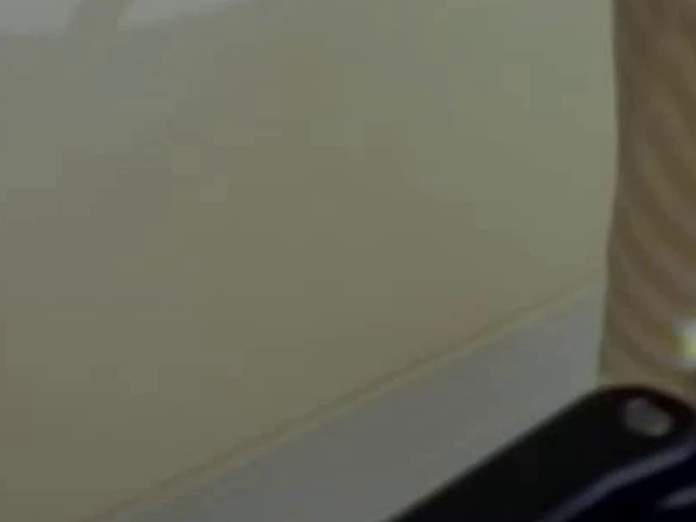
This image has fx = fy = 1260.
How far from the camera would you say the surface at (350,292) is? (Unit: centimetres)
179.9 cm

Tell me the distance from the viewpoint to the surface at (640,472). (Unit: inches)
4.3 in

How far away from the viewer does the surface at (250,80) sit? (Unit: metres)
1.600 m

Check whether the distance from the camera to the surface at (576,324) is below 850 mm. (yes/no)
no

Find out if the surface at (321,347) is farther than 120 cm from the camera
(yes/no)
yes

